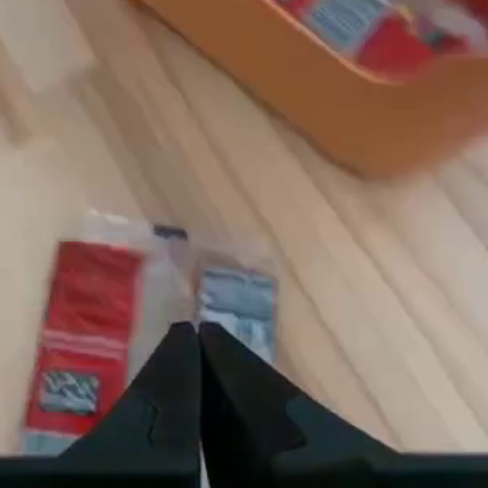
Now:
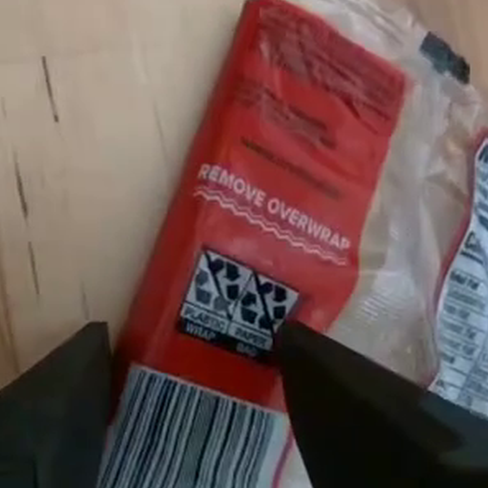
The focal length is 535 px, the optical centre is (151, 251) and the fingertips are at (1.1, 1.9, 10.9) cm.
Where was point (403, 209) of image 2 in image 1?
[153, 320]
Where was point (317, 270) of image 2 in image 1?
[107, 364]
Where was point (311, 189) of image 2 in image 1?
[97, 326]
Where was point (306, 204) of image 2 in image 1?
[97, 334]
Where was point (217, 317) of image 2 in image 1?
[61, 400]
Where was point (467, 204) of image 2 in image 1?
[197, 303]
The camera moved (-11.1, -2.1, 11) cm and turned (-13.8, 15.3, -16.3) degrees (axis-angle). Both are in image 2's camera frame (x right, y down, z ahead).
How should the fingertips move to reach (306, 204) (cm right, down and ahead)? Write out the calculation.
Same point in image 1: (97, 334)
Lens distortion: small
Corrected for the turn = (97, 334) rotated by (13.8, -15.3, 16.3) degrees = (-57, 165)
Parallax in x = -57 - 306 = -363 px
Pixels from centre = -57 - 151 = -208 px
Depth = (focal length * move right - pixels from centre * move ahead) / parallax = (535 * (-11.1) - (-208) * 11) / (-363) = (-5938.5 - (-2288)) / (-363) = -3650.5 / (-363) = 10.1 cm
Right of the camera = (x - centre x) * depth / focal length = (306 - 151) * 10.1 / 535 = 2.9 cm
Down from the camera = (y - centre y) * depth / focal length = (204 - 251) * 10.1 / 535 = -0.9 cm
Offset = (right, down, depth) - fingertips = (2.9, -0.9, 10.1) - (1.1, 1.9, 10.9) = (1.8, -2.8, -0.8) cm
Between the fingers? no
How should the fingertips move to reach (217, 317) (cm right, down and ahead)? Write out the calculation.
Same point in image 1: (61, 400)
Lens distortion: small
Corrected for the turn = (61, 400) rotated by (13.8, -15.3, 16.3) degrees = (-113, 222)
Parallax in x = -113 - 217 = -330 px
Pixels from centre = -113 - 151 = -264 px
Depth = (focal length * move right - pixels from centre * move ahead) / parallax = (535 * (-11.1) - (-264) * 11) / (-330) = (-5938.5 - (-2904)) / (-330) = -3034.5 / (-330) = 9.2 cm
Right of the camera = (x - centre x) * depth / focal length = (217 - 151) * 9.2 / 535 = 1.1 cm
Down from the camera = (y - centre y) * depth / focal length = (317 - 251) * 9.2 / 535 = 1.1 cm
Offset = (right, down, depth) - fingertips = (1.1, 1.1, 9.2) - (1.1, 1.9, 10.9) = (0.0, -0.8, -1.7) cm
Between the fingers? maybe
